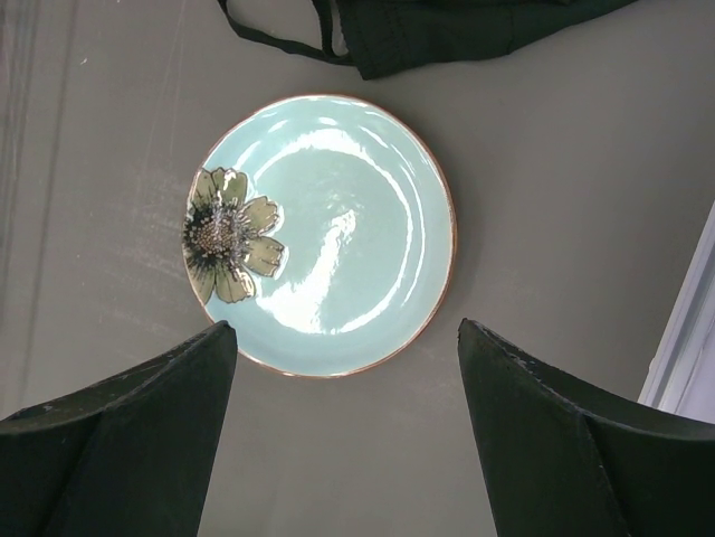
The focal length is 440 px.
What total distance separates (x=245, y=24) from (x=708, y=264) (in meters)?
0.36

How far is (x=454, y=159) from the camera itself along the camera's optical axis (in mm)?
305

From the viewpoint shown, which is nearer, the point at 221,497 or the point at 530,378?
the point at 530,378

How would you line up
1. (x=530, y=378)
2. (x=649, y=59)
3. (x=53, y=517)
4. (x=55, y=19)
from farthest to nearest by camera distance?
(x=55, y=19)
(x=649, y=59)
(x=530, y=378)
(x=53, y=517)

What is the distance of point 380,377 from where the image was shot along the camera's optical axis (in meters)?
0.33

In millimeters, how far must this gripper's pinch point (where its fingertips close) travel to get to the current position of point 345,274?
172

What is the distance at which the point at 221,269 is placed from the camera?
329 millimetres

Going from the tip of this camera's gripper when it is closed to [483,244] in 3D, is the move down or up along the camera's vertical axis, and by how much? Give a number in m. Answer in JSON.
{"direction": "up", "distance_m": 0.040}

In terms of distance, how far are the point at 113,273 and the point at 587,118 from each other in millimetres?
378

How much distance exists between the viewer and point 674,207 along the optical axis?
0.930 ft

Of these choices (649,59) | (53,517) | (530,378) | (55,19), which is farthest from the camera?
(55,19)

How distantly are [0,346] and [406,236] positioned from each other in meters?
0.38

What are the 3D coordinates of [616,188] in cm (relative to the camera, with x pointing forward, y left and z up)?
(28.8, -17.2, 5.6)

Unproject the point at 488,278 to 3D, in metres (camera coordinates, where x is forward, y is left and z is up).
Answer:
(0.309, -0.093, -0.004)

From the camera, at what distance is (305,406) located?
345 mm

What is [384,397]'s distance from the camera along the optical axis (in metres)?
0.33

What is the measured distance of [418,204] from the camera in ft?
0.98

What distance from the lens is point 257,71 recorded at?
12.73 inches

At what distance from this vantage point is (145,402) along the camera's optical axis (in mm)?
84

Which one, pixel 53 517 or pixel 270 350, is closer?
pixel 53 517

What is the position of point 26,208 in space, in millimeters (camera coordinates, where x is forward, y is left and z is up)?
(371, 284, 55)

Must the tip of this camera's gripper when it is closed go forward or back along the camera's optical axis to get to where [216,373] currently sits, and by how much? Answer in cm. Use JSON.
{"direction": "back", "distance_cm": 2.2}

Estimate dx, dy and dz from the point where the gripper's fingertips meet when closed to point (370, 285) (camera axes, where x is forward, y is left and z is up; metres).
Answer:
(0.168, -0.013, 0.010)

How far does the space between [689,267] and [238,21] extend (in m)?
0.36

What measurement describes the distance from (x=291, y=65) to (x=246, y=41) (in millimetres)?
40

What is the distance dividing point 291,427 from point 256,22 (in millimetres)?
309

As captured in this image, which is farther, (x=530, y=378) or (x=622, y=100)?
(x=622, y=100)
